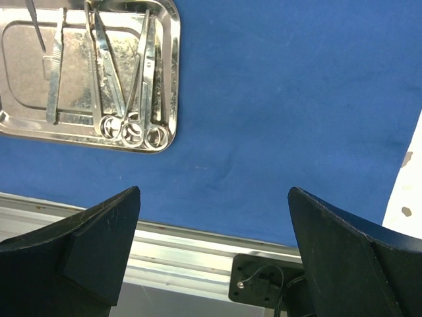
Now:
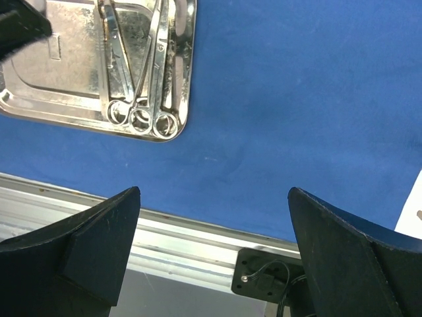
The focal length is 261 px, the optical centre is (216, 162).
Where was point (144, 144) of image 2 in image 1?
[136, 157]
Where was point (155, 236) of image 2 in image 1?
[151, 247]
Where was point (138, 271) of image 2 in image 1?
[135, 283]
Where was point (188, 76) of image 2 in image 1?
[175, 90]
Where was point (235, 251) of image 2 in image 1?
[230, 258]
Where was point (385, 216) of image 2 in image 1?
[372, 215]
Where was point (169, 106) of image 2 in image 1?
[159, 119]
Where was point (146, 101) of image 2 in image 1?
[137, 115]
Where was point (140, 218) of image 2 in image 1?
[137, 229]
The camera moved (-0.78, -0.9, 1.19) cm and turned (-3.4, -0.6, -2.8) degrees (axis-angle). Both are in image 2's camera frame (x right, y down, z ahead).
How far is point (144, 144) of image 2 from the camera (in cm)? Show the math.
In image 1: (136, 157)
Lens distortion: small
Corrected for the turn = (136, 157) rotated by (3.4, 0.6, 2.8) degrees = (139, 138)
Shift in y = 138 − 144 = -6 px, too small to triangulate
Estimated depth ≈ 29.6 cm
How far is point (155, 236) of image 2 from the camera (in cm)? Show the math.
In image 1: (151, 247)
Lens distortion: small
Corrected for the turn = (151, 247) rotated by (3.4, 0.6, 2.8) degrees = (151, 227)
Shift in y = 227 − 236 = -9 px, too small to triangulate
Estimated depth ≈ 34.4 cm
